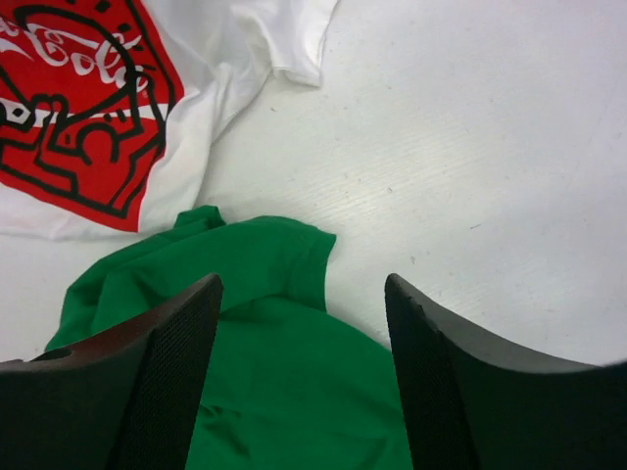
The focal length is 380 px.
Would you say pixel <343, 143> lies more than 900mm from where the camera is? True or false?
False.
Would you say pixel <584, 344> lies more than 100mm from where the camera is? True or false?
True.
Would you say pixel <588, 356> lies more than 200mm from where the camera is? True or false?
True.
